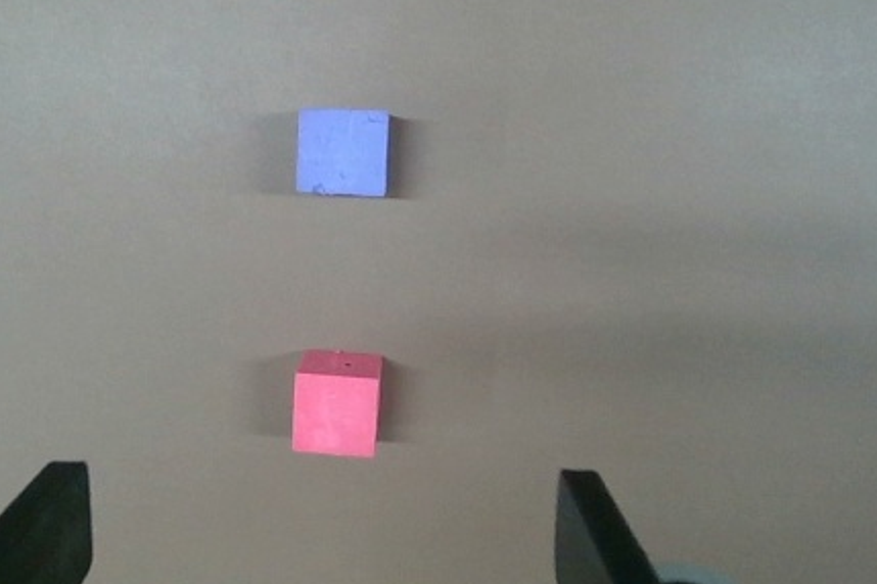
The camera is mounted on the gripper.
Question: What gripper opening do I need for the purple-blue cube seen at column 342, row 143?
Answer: 2.4 in

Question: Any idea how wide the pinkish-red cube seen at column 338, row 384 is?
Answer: 2.3 in

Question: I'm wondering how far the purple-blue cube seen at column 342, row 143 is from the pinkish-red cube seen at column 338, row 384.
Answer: 6.7 in

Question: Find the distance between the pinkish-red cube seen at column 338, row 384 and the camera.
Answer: 22.3 in

